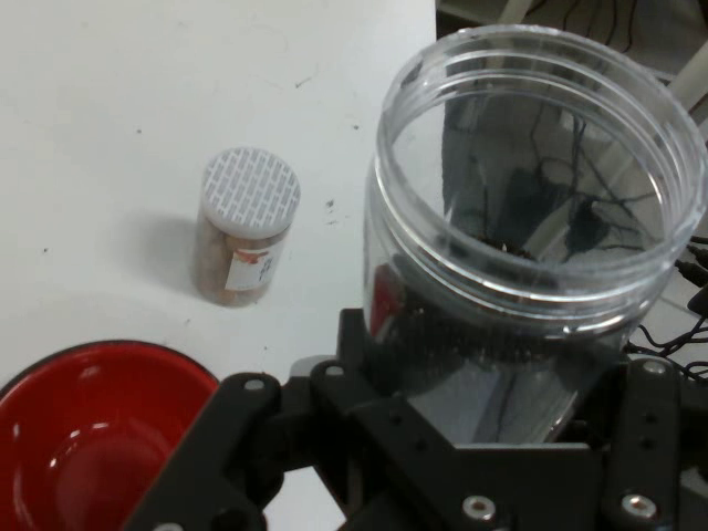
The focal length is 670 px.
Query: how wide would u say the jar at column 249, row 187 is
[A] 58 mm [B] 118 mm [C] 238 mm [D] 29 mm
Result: A
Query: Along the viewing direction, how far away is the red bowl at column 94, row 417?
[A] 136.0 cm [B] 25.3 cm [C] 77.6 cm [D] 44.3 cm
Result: D
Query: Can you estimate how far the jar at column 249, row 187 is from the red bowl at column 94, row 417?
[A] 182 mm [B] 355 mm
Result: A
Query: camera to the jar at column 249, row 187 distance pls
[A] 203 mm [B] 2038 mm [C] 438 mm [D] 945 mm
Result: C
